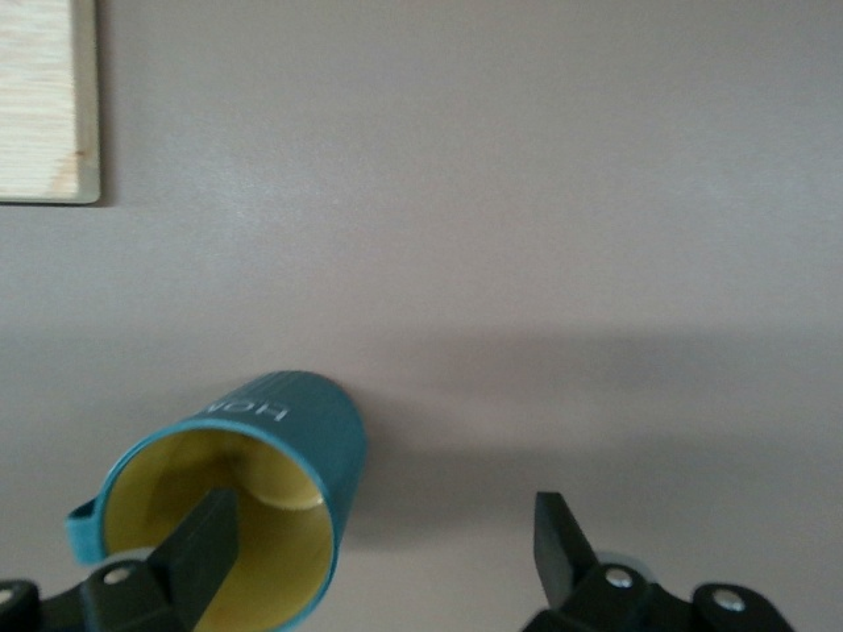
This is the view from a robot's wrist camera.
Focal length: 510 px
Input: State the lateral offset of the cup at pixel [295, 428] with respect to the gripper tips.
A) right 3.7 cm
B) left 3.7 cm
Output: B)
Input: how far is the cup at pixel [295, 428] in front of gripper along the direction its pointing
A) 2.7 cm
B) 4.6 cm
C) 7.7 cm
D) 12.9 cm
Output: A)
